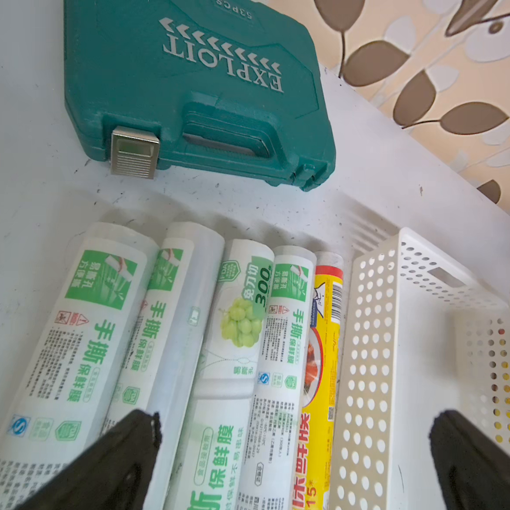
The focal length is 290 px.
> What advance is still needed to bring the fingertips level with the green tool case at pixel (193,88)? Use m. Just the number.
0.219
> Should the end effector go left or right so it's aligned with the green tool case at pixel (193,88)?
left
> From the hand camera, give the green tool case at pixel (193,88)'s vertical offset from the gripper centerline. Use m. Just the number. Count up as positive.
0.098
